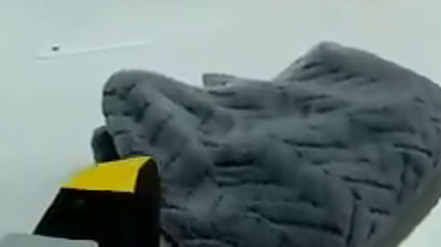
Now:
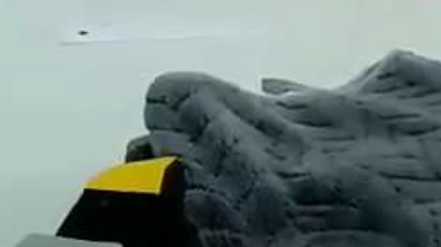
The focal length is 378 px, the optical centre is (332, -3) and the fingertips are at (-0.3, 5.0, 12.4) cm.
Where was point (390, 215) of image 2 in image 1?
[288, 173]
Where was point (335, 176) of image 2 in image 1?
[248, 144]
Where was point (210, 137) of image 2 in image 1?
[148, 117]
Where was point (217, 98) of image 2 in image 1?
[156, 88]
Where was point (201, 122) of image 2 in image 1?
[142, 105]
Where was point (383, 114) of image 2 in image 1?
[299, 96]
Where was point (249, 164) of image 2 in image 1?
[178, 136]
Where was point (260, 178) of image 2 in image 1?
[186, 147]
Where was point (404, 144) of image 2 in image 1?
[313, 119]
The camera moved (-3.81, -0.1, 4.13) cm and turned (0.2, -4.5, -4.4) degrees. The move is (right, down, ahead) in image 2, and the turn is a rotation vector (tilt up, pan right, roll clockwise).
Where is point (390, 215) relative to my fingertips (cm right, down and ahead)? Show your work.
Match in image 1: (288, 173)
Lens distortion: too large to triangulate
Depth by eye ≈ 13.1 cm
Right of the camera ≈ 2.3 cm
Down from the camera ≈ 8.7 cm
Offset = (right, down, depth) - fingertips = (2.3, 8.7, 13.1) - (-0.3, 5.0, 12.4) = (2.6, 3.7, 0.7) cm
Between the fingers? no
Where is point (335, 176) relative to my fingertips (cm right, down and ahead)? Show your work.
Match in image 1: (248, 144)
Lens distortion: too large to triangulate
Depth by eye ≈ 14.9 cm
Right of the camera ≈ 0.1 cm
Down from the camera ≈ 7.7 cm
Offset = (right, down, depth) - fingertips = (0.1, 7.7, 14.9) - (-0.3, 5.0, 12.4) = (0.4, 2.7, 2.5) cm
Between the fingers? no
